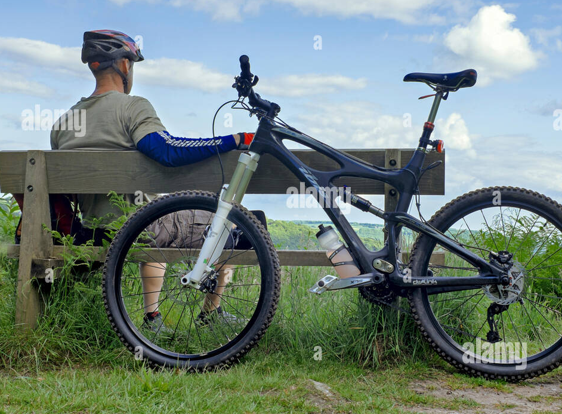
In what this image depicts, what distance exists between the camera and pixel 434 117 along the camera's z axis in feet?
12.6

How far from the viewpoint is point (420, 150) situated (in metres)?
3.89

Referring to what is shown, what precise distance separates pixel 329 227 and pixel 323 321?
0.70 m

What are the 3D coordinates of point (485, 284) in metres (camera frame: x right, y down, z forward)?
(1.28, 0.48, 3.70)

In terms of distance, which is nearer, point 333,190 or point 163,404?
point 163,404

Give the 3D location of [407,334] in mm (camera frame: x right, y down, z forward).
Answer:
(834, 837, 3905)

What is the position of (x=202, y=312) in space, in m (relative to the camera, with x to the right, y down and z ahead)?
(-0.52, 0.71, 4.06)

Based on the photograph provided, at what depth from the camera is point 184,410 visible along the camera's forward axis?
9.76ft

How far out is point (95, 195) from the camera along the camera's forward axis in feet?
14.8

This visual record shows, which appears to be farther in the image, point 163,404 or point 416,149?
point 416,149

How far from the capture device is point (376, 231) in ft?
13.0

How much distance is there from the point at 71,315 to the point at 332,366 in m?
1.84

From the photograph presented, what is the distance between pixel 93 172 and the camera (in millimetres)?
4331

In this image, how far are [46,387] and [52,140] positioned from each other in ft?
6.70

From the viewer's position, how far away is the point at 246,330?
3.75m

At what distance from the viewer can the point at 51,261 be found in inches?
168

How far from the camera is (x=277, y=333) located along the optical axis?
411cm

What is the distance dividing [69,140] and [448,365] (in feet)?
10.4

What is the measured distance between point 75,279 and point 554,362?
3283 millimetres

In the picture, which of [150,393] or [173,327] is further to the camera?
[173,327]

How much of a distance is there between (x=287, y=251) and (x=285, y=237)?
2.83 meters
